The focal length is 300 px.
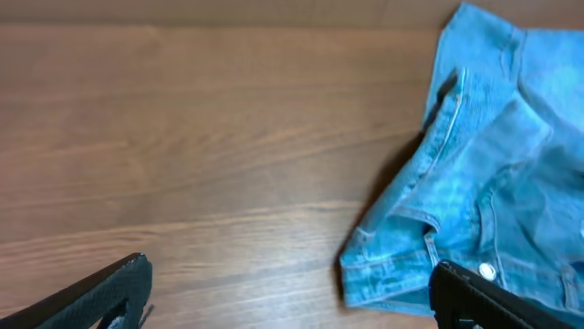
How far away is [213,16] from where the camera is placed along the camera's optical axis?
0.530m

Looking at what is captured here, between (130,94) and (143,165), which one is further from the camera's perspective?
(130,94)

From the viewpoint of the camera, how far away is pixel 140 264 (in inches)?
3.51

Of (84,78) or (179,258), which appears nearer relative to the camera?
(179,258)

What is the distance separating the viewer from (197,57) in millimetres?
488

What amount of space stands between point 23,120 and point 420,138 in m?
0.556

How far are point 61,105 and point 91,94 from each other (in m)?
0.039

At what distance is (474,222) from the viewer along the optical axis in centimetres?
37.1

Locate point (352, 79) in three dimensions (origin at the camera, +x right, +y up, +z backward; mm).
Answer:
(105, 151, -518)

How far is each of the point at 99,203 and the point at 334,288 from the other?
11.13 inches

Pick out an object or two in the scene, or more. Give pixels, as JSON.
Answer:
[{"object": "small metal button", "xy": [481, 270]}]

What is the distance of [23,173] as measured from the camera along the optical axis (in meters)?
0.341

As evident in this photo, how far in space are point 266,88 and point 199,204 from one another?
0.219 meters

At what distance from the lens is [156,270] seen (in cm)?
30.7

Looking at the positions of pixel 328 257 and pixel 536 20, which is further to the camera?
pixel 536 20

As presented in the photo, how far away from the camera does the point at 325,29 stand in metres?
0.585

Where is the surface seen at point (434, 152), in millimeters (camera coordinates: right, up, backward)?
(139, 13, -289)

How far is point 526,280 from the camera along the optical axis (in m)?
0.344
